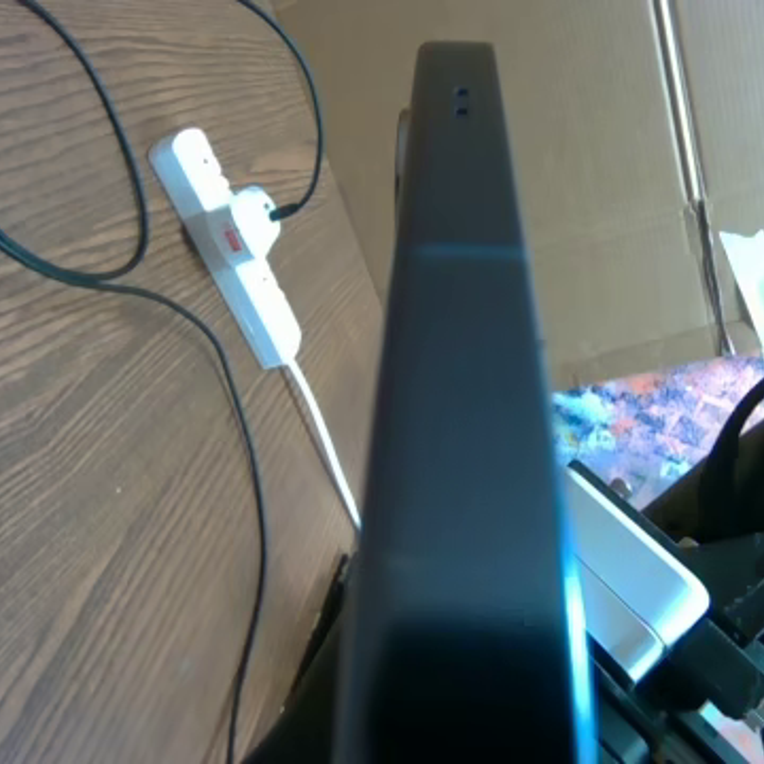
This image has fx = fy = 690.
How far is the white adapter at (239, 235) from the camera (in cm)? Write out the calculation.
Physical size ≈ 20.3 cm
Edge pixels: (183, 130), (298, 343)
Apparent size = sqrt((298 - 183)^2 + (343 - 130)^2) = 242 px
Distance = focal length * physical size / apparent size = 690 * 20.3 / 242 = 57.9 cm
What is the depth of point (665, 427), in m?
1.002
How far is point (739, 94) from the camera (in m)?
0.793
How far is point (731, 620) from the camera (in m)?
0.131
